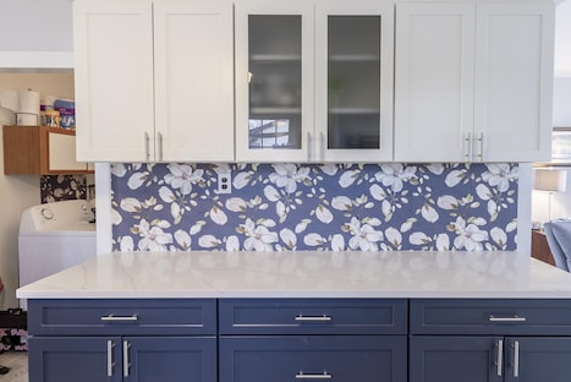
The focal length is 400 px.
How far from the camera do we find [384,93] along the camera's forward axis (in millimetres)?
1875

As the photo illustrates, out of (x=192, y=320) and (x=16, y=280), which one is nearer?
(x=192, y=320)

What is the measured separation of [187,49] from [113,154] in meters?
0.62

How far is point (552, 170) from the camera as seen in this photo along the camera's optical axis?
409 centimetres

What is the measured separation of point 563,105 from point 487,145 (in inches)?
140

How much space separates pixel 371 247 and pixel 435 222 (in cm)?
39

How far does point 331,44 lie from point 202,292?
1252 millimetres

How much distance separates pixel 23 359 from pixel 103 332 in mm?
2130

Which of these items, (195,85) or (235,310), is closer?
(235,310)

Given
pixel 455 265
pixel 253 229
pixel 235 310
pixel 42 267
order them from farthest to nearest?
pixel 42 267 → pixel 253 229 → pixel 455 265 → pixel 235 310

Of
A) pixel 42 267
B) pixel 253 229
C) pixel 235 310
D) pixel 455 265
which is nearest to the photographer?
pixel 235 310

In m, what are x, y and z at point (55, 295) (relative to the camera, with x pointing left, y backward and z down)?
(0.91, -1.66, 0.41)

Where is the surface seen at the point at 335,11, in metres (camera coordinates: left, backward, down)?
(-0.24, -1.86, -0.85)

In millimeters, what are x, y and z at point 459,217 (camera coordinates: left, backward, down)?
(-983, -2197, 148)

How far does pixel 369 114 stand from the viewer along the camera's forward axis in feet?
6.20

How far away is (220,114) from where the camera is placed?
1934 millimetres

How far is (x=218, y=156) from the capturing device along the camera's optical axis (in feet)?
6.41

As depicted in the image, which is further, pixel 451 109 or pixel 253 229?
pixel 253 229

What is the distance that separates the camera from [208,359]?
64.3 inches

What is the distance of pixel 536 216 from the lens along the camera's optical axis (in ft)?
15.0

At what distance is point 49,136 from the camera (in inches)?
136

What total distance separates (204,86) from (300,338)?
1223 mm

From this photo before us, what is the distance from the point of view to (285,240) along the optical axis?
226 centimetres
